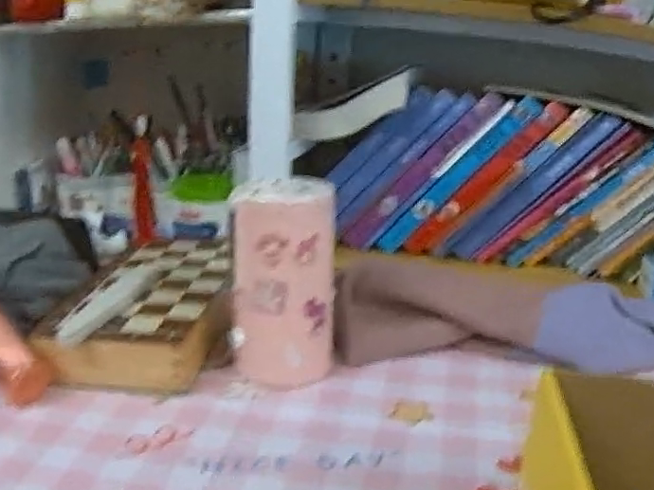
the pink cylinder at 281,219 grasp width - 8 cm
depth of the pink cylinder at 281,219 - 51 cm
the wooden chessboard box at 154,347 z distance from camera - 53 cm
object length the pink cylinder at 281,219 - 17 cm
